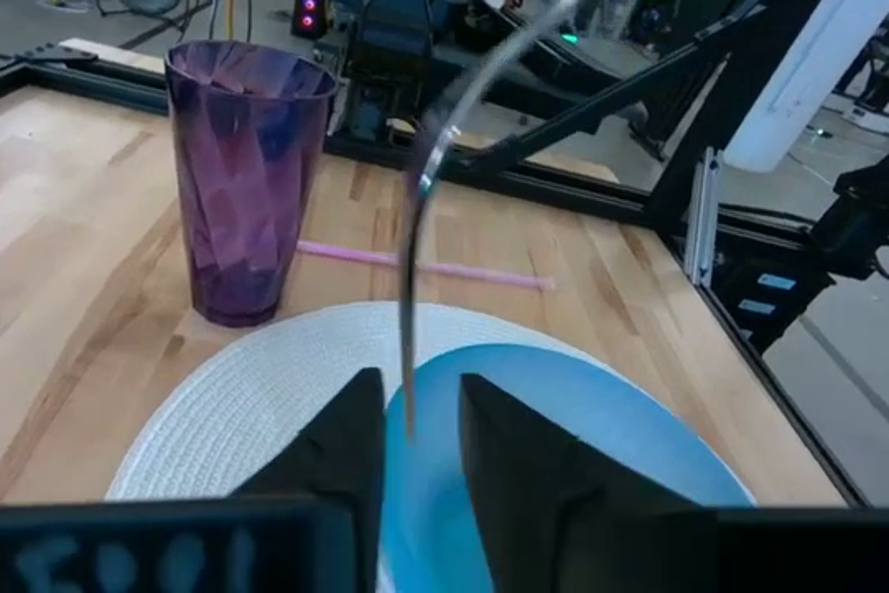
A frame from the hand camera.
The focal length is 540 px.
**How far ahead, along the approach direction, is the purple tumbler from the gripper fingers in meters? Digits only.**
0.184

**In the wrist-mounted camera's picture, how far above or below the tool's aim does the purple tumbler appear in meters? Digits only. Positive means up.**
0.019

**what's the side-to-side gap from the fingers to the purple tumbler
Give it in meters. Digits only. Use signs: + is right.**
-0.081

